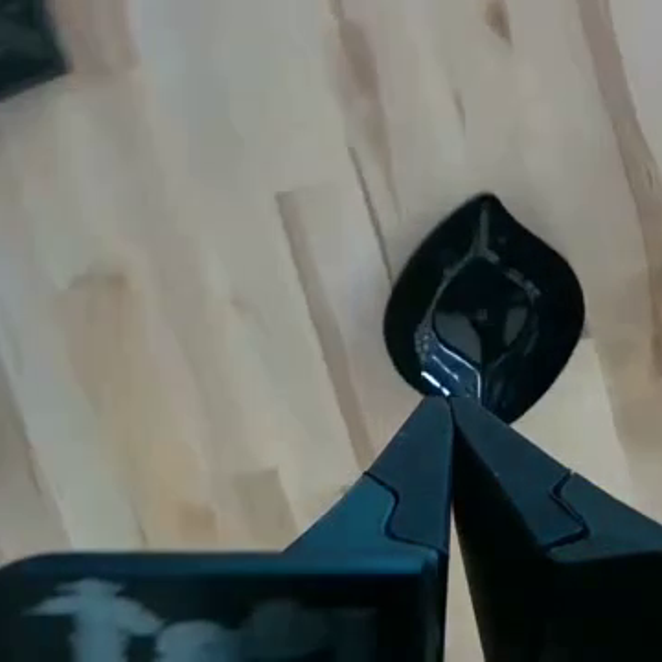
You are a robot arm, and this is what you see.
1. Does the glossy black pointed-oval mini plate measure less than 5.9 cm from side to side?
no
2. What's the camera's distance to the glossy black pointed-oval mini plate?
~27.1 cm
